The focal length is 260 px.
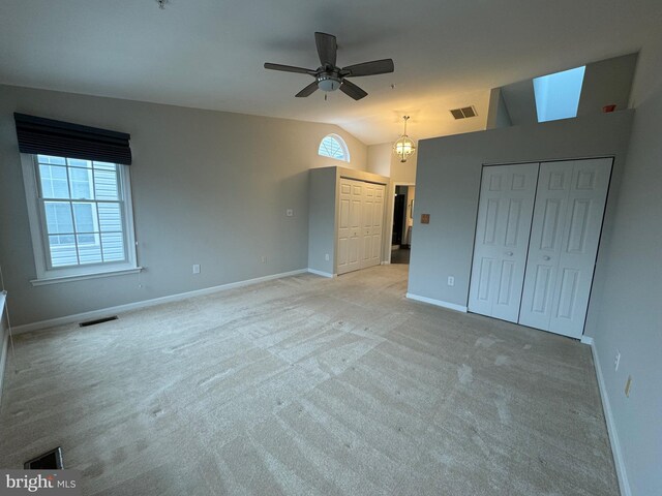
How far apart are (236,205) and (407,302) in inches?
129

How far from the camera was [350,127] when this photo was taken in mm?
6172

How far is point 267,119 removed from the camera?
15.7 feet

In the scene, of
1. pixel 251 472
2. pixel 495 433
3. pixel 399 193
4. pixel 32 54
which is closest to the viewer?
pixel 251 472

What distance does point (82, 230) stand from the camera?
326 centimetres

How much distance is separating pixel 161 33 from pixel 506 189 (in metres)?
3.99

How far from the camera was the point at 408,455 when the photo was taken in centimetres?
158

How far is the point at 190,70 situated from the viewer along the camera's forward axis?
2787mm

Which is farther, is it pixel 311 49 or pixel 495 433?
pixel 311 49

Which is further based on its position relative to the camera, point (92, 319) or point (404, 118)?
point (404, 118)

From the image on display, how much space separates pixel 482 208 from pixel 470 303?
135cm

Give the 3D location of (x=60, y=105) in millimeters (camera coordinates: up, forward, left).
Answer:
(1567, 2906, 2981)

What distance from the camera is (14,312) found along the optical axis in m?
2.87

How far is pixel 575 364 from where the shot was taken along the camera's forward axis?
2568mm

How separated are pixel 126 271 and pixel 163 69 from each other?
2.52m

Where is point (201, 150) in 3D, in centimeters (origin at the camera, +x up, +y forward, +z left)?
(149, 401, 197)

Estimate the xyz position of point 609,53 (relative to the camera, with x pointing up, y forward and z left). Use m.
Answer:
(2.15, 2.91, -3.07)

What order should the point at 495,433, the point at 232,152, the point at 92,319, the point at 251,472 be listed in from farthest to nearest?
the point at 232,152
the point at 92,319
the point at 495,433
the point at 251,472

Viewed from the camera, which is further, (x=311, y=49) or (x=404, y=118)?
(x=404, y=118)

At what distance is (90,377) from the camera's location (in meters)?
2.23

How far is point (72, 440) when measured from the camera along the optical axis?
1.64 metres

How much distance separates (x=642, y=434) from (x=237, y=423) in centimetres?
225

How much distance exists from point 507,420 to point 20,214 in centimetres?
494
